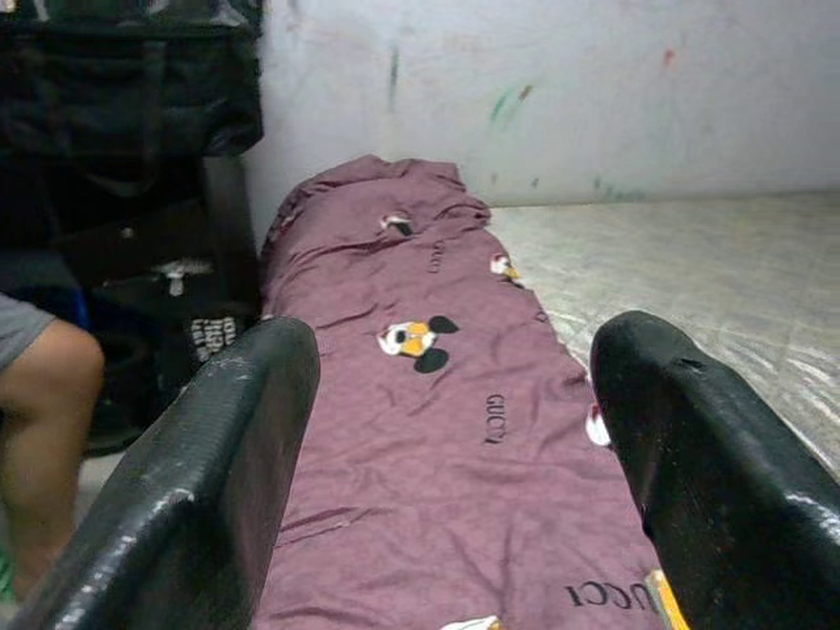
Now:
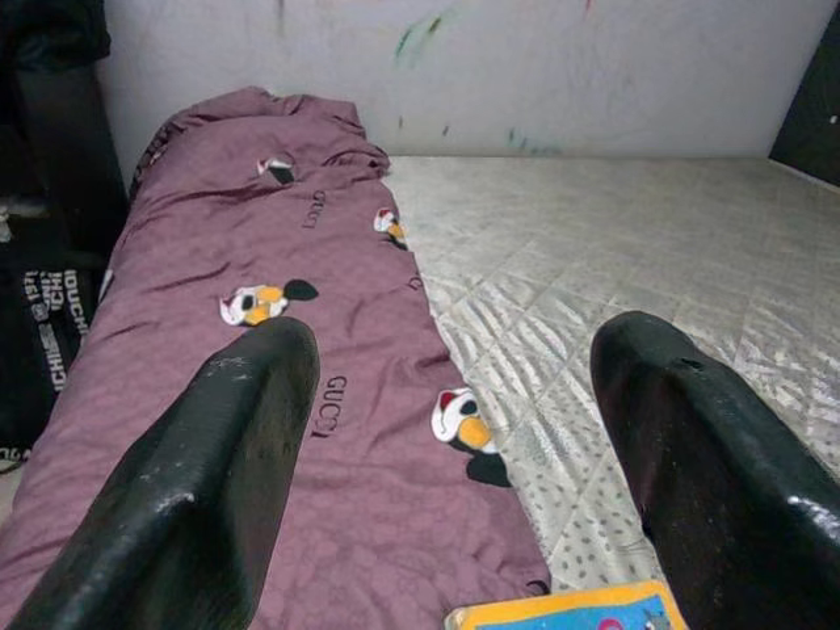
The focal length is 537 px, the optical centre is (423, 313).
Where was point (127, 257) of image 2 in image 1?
[289, 303]
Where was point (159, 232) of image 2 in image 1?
[311, 281]
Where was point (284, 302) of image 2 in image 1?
[432, 335]
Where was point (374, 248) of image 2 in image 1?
[497, 288]
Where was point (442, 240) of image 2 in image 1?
[553, 280]
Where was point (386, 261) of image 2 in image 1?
[511, 299]
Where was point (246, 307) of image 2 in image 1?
[400, 340]
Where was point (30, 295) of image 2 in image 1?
[197, 340]
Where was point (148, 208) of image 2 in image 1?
[297, 261]
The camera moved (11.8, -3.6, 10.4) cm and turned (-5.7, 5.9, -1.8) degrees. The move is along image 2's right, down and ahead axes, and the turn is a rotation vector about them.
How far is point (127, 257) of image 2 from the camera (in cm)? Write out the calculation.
In image 1: (289, 303)
Lens distortion: small
With the camera's turn undone = (289, 303) rotated by (5.7, -5.9, 1.8) degrees = (228, 243)
Disparity in x = 228 - 127 = 101 px
Pixels from centre = 228 - 423 = -195 px
Depth = (focal length * move right - pixels from centre * move ahead) / disparity = (537 * 11.8 - (-195) * 10.4) / 101 = (6336.6 - (-2028)) / 101 = 8364.6 / 101 = 82.8 cm
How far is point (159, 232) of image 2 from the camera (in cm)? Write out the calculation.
In image 1: (311, 281)
Lens distortion: small
With the camera's turn undone = (311, 281) rotated by (5.7, -5.9, 1.8) degrees = (252, 221)
Disparity in x = 252 - 159 = 93 px
Pixels from centre = 252 - 423 = -171 px
Depth = (focal length * move right - pixels from centre * move ahead) / disparity = (537 * 11.8 - (-171) * 10.4) / 93 = (6336.6 - (-1778.4)) / 93 = 8115 / 93 = 87.3 cm
